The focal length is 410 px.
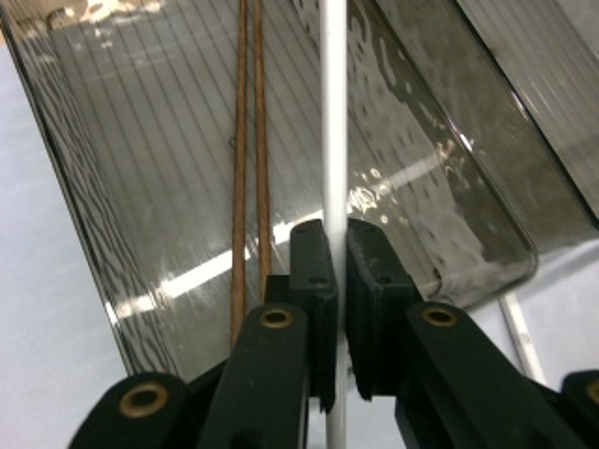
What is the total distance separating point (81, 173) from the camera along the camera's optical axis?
0.576 feet

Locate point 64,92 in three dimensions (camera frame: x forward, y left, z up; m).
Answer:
(0.213, 0.124, 0.070)

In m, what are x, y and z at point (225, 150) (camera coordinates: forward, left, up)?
(0.236, 0.043, 0.043)

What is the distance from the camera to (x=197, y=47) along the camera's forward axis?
25.2cm

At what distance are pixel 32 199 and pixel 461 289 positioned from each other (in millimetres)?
230

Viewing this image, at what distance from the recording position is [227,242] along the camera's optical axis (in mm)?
221

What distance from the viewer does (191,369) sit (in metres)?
0.20

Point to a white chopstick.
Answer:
[334,113]

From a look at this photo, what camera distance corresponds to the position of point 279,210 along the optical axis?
0.23 m

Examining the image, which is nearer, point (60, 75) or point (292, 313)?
point (292, 313)

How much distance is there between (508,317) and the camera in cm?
22.9

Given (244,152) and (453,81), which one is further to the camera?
(244,152)

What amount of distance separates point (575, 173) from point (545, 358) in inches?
4.70

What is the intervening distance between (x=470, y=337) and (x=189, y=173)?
0.19 metres

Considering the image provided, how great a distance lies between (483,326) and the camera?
0.23 metres

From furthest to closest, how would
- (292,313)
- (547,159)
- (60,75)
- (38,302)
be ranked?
1. (60,75)
2. (38,302)
3. (547,159)
4. (292,313)

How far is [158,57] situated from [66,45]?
0.177 feet

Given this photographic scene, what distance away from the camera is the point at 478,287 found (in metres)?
0.18
